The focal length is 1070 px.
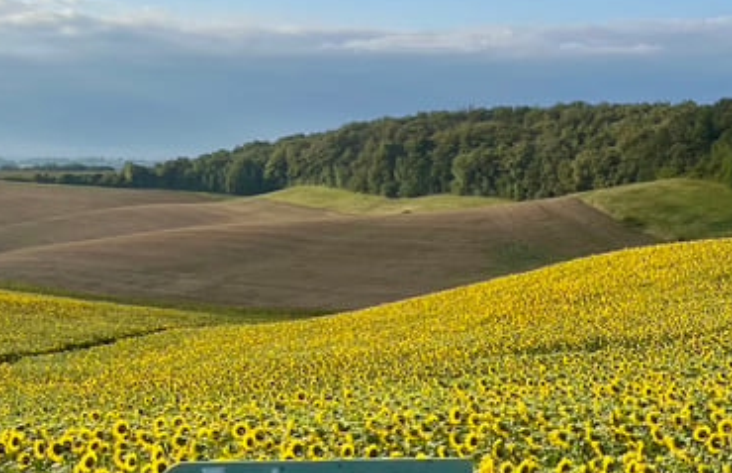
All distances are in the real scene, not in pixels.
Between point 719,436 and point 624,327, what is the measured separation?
17.3 meters

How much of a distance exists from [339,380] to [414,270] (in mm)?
40773

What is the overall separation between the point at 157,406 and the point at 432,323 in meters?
15.2

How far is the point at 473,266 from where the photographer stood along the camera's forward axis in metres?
63.8

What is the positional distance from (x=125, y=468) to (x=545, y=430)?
4.61 m

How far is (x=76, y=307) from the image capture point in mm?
46956

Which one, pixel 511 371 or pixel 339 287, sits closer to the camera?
pixel 511 371

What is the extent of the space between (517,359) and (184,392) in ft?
23.6

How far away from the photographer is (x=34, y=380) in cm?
2621

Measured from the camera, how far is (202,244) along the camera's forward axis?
68517mm

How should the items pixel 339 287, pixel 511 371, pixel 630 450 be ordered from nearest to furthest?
pixel 630 450, pixel 511 371, pixel 339 287

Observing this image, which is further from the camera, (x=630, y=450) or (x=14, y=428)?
(x=14, y=428)

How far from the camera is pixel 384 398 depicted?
16.2 meters

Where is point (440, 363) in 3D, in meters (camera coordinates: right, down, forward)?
(1.60, 2.77, 23.72)

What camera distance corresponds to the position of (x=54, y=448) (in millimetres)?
10196

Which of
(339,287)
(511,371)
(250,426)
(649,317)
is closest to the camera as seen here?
(250,426)

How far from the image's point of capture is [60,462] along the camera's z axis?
9.96 m

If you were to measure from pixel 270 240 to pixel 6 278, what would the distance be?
670 inches

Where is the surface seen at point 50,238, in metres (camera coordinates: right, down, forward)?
(-23.49, 0.17, 78.12)

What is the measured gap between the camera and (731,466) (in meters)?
8.35

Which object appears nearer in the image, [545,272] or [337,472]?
[337,472]

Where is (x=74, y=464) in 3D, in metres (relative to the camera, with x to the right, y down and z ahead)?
(-2.63, 2.05, 9.49)

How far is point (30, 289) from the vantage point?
58.7 m
